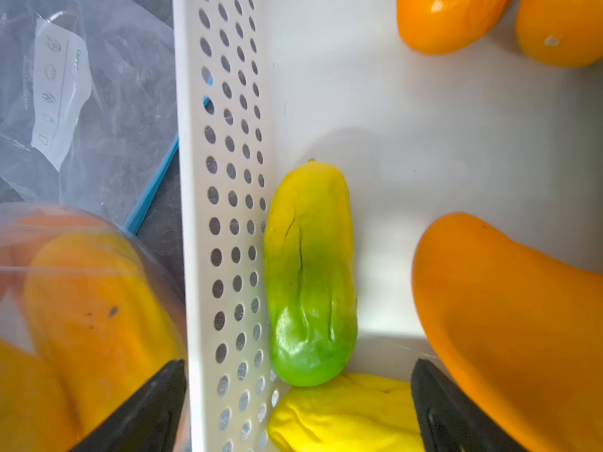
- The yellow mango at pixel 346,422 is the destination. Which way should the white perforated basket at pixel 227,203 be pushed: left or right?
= right
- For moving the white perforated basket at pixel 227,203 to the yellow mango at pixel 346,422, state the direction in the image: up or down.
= down
